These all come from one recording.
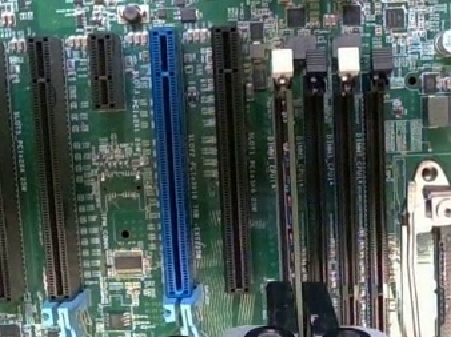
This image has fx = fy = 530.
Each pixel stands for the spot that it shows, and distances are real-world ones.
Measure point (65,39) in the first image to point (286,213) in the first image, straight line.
9.8 cm
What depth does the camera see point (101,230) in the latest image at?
19.1 cm
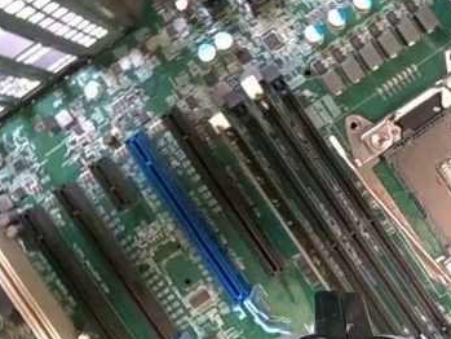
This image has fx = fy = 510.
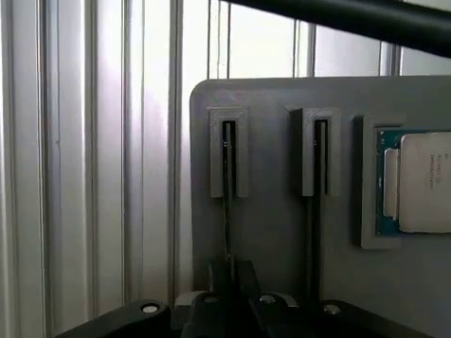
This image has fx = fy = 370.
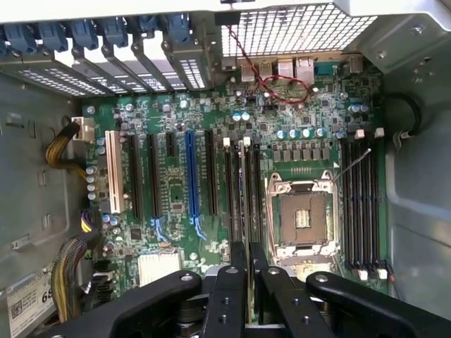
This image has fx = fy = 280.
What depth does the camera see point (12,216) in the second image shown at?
25.2 cm
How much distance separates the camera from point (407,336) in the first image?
18.5 cm
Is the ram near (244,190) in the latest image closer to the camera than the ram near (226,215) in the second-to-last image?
Nope
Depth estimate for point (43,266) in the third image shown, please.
17.9 cm
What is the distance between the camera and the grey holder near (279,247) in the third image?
17.3 cm
